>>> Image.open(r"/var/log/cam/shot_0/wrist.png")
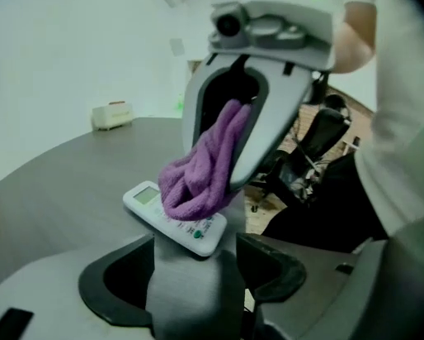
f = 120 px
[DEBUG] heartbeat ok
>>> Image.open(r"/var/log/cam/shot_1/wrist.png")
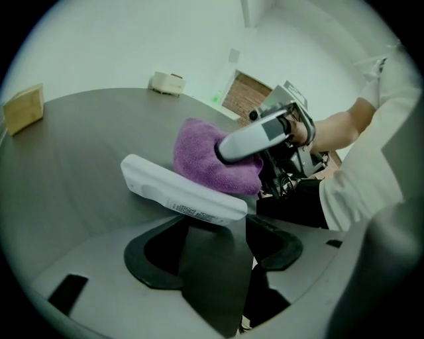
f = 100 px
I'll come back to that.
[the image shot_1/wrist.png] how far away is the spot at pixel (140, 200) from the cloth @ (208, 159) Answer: 9.0 centimeters
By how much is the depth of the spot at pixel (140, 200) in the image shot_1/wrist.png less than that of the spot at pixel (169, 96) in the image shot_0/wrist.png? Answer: 111.1 centimeters
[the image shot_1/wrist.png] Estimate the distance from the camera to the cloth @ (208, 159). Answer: 9.9 centimeters
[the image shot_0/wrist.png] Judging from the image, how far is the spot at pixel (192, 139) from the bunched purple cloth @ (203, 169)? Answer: 3.9 centimeters
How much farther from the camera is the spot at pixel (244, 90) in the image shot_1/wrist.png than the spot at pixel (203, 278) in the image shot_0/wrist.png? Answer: 121.3 centimeters
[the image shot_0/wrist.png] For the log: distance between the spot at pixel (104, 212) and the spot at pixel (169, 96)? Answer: 142.0 centimeters
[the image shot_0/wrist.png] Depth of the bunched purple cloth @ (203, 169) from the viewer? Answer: 9.2 centimeters
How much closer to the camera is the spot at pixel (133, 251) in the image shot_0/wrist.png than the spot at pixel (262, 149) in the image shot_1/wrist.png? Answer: 6.7 centimeters
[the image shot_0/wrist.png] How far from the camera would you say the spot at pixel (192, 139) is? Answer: 11.5 centimeters
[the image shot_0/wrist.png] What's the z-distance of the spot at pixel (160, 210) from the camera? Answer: 12.7 centimeters
